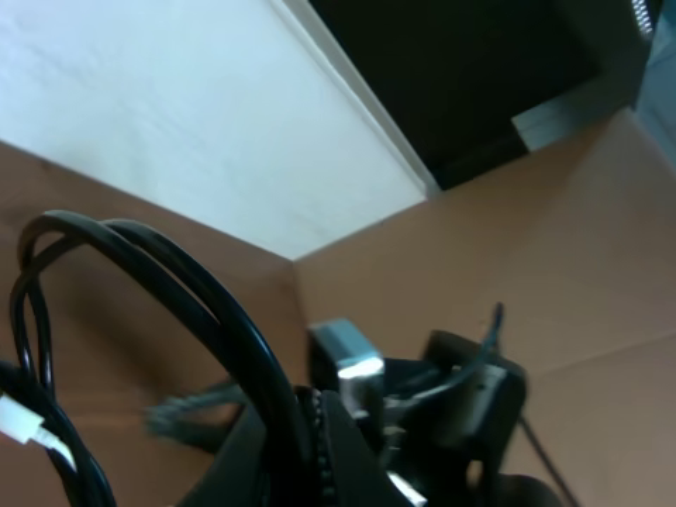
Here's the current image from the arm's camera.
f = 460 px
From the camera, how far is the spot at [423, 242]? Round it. About 40 inches.
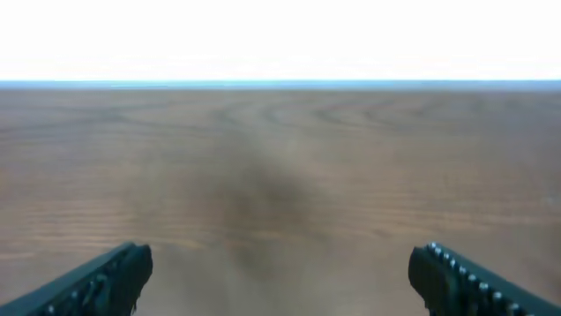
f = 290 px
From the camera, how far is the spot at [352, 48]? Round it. About 22 inches.
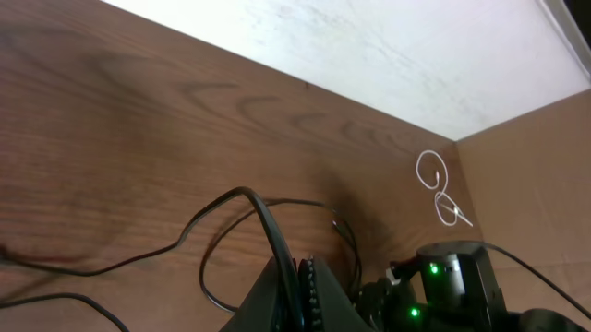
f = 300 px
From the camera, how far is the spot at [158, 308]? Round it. About 13 inches.
